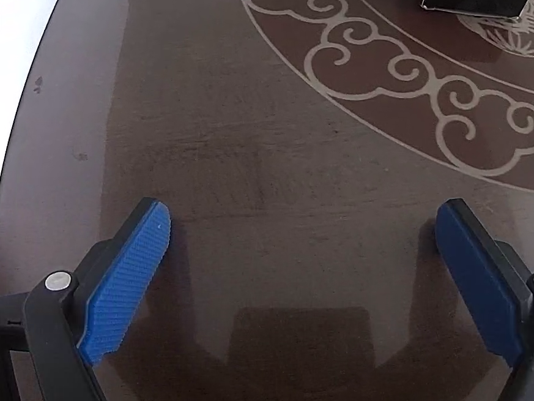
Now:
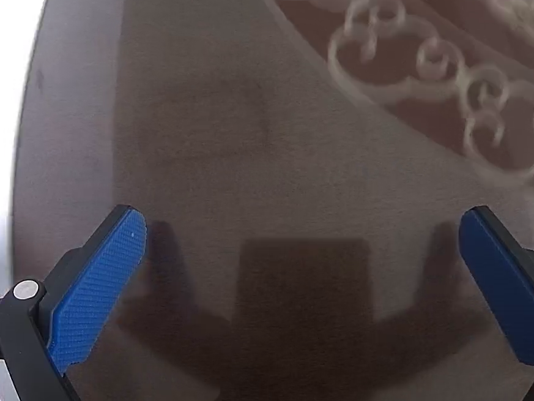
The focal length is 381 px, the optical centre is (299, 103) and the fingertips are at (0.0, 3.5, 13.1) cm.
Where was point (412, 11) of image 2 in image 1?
[384, 32]
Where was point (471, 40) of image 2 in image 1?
[441, 55]
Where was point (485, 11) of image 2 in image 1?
[454, 29]
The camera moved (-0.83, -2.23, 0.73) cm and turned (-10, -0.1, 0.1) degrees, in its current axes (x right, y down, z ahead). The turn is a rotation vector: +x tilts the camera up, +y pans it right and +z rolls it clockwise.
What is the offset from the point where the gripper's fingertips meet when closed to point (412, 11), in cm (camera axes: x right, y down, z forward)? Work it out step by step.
In image 1: (384, 32)
Lens distortion: small
With the camera's turn undone = (384, 32) rotated by (10, 0.1, -0.1) degrees = (389, -40)
Shift in y = -40 - 11 = -51 px
Pixels from centre = -40 - 103 = -143 px
Depth = (focal length * move down - pixels from centre * move ahead) / shift = (381 * (-2.23) - (-143) * 0.73) / (-51) = (-849.63 - (-104.39)) / (-51) = -745.24 / (-51) = 14.6 cm
Right of the camera: about 4.6 cm
Down from the camera: about -3.7 cm
Offset = (right, down, depth) - fingertips = (4.6, -3.7, 14.6) - (0.0, 3.5, 13.1) = (4.6, -7.2, 1.5) cm
Is that point where the fingertips would close? no
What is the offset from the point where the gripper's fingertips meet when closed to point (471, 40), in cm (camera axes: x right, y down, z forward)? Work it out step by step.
In image 1: (441, 55)
Lens distortion: large, but it has little effect on this depth
With the camera's turn undone = (441, 55) rotated by (10, 0.1, -0.1) degrees = (447, -15)
Shift in y = -15 - 40 = -55 px
Pixels from centre = -15 - 103 = -118 px
Depth = (focal length * move down - pixels from centre * move ahead) / shift = (381 * (-2.23) - (-118) * 0.73) / (-55) = (-849.63 - (-86.14)) / (-55) = -763.49 / (-55) = 13.9 cm
Right of the camera: about 6.8 cm
Down from the camera: about -2.5 cm
Offset = (right, down, depth) - fingertips = (6.8, -2.5, 13.9) - (0.0, 3.5, 13.1) = (6.8, -6.0, 0.8) cm
Is that point where the fingertips would close? no
